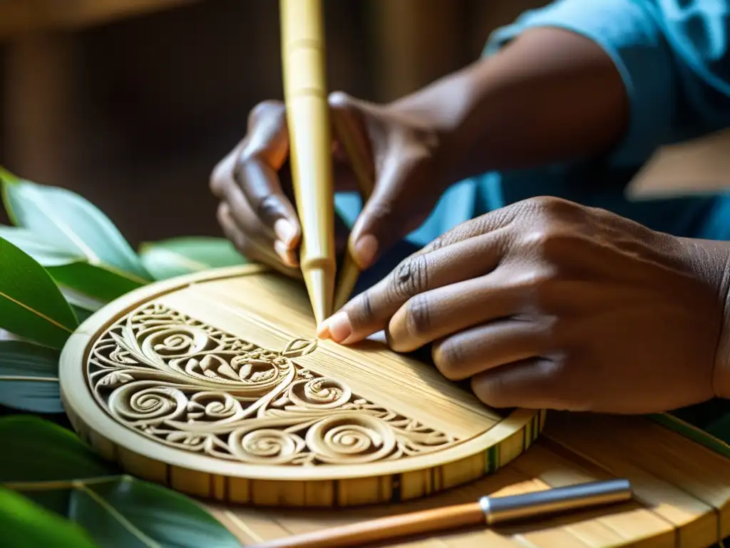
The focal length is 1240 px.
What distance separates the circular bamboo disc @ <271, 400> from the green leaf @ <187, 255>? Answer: About 18.7 centimetres.
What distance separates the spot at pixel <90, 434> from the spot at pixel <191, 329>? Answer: About 8.3 centimetres.
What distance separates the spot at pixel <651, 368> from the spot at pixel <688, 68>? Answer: About 26.9 centimetres.
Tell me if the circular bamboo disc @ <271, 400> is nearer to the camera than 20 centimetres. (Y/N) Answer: N.
